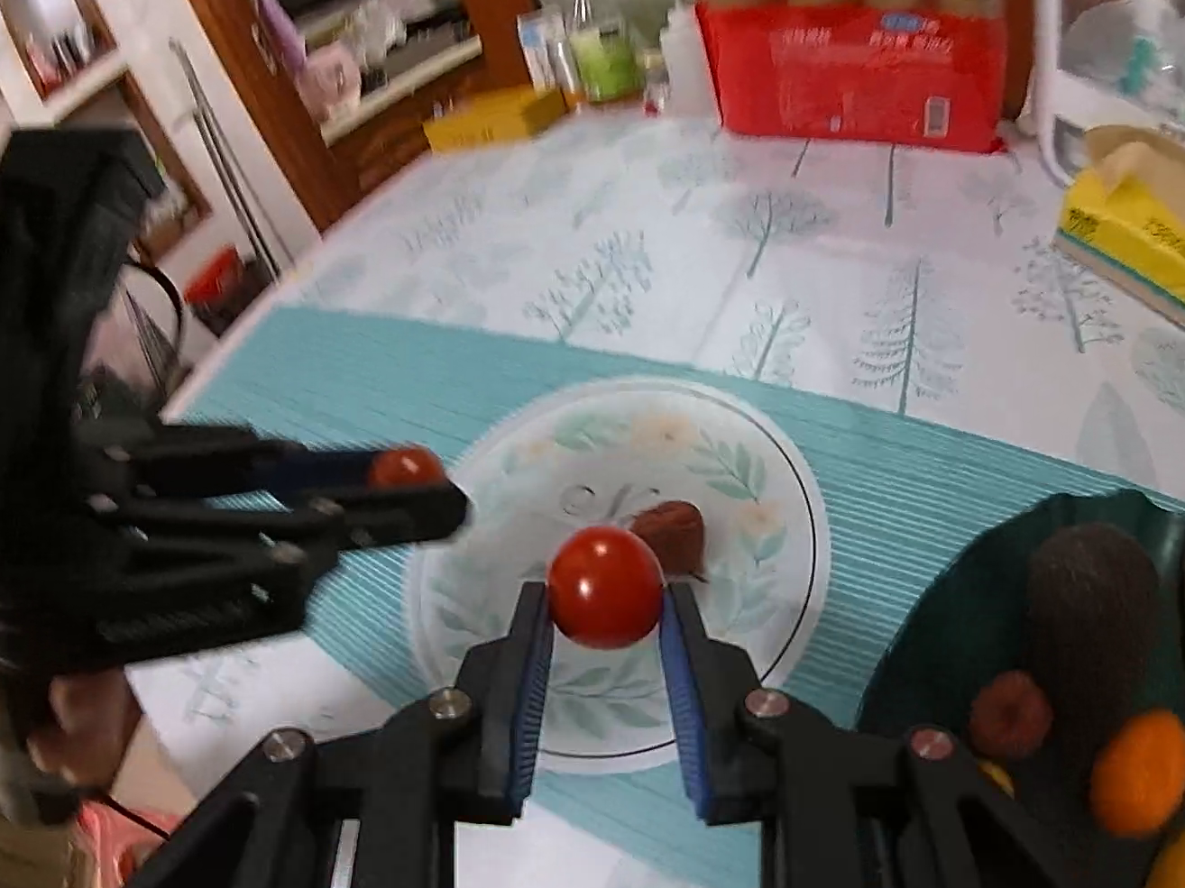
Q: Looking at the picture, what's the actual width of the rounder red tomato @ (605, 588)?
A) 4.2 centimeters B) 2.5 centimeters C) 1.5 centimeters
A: B) 2.5 centimeters
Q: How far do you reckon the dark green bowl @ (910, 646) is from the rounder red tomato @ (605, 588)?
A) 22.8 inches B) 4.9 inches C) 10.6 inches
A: B) 4.9 inches
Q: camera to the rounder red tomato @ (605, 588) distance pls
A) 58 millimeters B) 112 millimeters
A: B) 112 millimeters
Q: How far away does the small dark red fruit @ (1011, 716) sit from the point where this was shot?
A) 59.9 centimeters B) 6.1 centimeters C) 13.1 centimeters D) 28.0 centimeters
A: C) 13.1 centimeters
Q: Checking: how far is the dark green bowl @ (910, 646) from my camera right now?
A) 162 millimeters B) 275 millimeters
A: A) 162 millimeters
